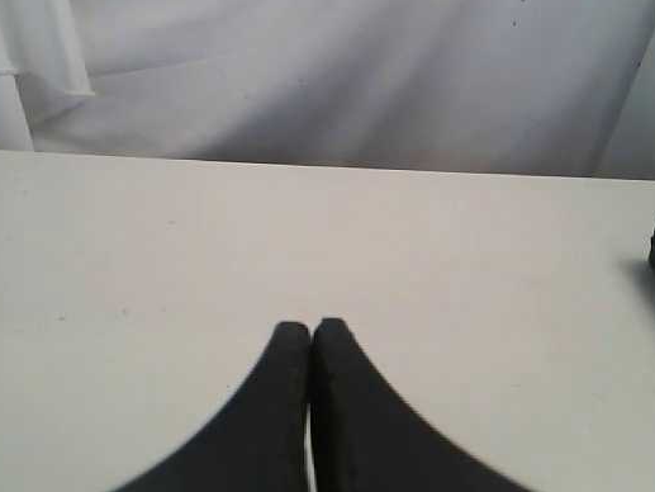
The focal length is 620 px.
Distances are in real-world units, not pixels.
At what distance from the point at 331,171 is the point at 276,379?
23.50 inches

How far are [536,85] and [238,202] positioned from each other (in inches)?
16.92

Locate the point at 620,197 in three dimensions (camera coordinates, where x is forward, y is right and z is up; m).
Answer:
(0.671, 0.307, 0.052)

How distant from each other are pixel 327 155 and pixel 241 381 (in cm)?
48.7

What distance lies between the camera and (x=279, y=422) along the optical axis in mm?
80

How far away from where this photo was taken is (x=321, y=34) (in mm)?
742

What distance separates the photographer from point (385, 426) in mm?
78

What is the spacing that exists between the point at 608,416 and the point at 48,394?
34.2 cm

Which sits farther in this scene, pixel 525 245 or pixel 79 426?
pixel 525 245

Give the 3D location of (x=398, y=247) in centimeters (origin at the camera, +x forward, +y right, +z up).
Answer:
(55.2, 6.2, -0.2)

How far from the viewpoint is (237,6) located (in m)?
0.712

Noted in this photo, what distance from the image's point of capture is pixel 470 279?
516 mm

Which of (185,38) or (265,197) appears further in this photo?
(185,38)

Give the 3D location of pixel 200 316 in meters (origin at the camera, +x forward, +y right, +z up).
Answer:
(0.453, -0.092, -0.051)

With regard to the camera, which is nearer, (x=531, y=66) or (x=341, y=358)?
(x=341, y=358)

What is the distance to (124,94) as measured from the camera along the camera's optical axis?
0.741 meters

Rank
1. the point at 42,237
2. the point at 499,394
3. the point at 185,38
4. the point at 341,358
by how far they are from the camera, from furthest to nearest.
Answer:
the point at 185,38, the point at 42,237, the point at 499,394, the point at 341,358

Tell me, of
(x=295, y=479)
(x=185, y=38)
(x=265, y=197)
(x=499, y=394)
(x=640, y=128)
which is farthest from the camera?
(x=640, y=128)

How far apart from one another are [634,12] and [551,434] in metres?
0.568

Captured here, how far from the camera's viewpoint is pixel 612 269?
21.40 inches

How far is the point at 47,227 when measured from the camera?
0.541 m

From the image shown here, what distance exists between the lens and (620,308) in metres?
0.495

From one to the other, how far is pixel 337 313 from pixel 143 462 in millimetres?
176
